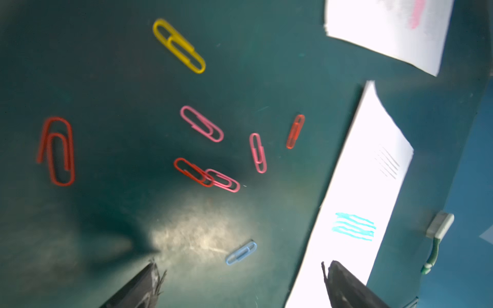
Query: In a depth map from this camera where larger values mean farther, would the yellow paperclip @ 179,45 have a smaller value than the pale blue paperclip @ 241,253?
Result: yes
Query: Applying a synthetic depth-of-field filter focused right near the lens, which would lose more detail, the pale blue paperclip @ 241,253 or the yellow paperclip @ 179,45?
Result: the pale blue paperclip
